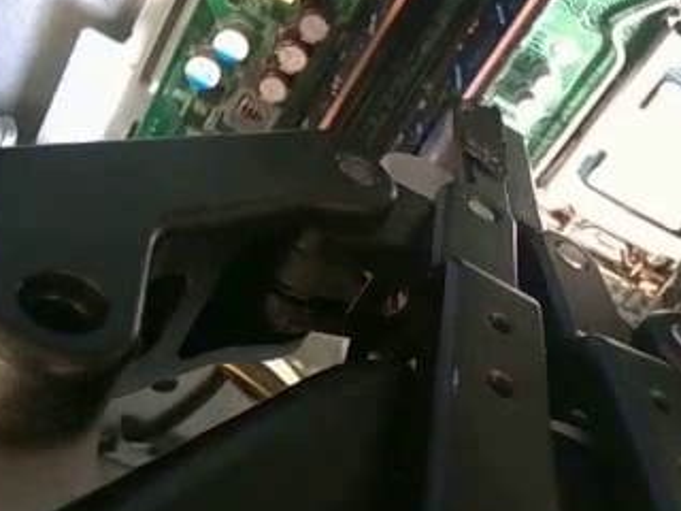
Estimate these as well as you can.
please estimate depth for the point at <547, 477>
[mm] The point at <547, 477> sits about 73 millimeters away.
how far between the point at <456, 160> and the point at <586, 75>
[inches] It's about 2.9 inches.
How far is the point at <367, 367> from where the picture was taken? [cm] I'd say 9.1 centimeters.
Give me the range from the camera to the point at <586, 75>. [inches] About 7.7 inches.
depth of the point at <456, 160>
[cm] 14.1 centimeters.
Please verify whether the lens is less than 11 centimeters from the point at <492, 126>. nope
